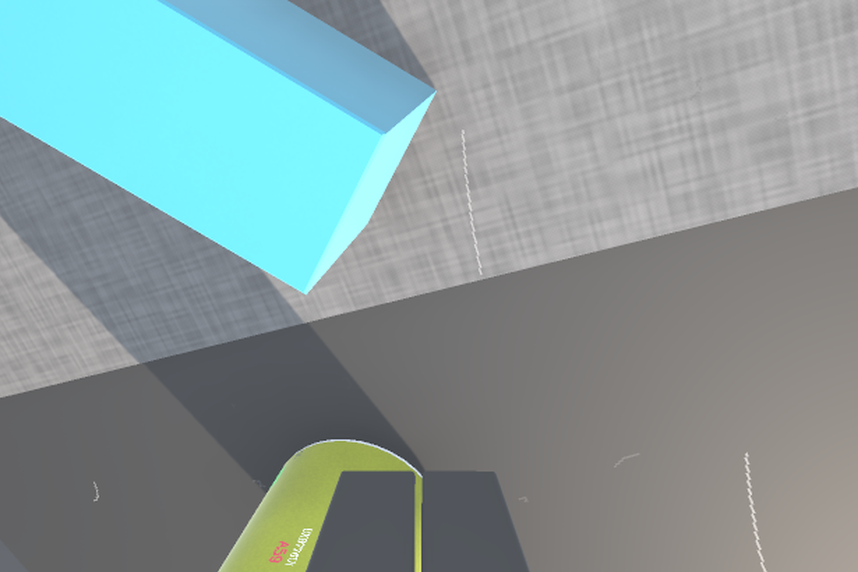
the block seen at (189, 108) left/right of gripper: left
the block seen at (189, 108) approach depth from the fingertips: 62 mm
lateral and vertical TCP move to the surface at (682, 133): 57 mm to the right, then 36 mm up
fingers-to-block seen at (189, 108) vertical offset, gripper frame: 43 mm up
